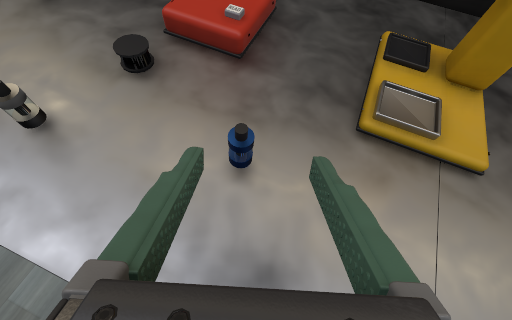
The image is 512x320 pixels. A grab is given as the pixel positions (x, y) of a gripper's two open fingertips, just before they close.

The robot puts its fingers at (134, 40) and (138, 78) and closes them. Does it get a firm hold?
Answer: Yes

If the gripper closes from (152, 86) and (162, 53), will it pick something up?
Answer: No

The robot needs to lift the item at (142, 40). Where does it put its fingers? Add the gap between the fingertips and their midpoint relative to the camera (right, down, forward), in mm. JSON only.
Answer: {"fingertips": [[110, 64], [161, 52]], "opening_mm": 64, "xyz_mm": [-154, -131, 318]}

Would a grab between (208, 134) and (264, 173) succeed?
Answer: Yes

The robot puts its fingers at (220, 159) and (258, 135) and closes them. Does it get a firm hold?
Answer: Yes

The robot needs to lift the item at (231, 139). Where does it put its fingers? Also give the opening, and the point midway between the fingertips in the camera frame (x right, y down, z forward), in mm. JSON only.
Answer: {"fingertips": [[216, 147], [264, 148]], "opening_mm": 47, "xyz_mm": [-15, -12, 242]}

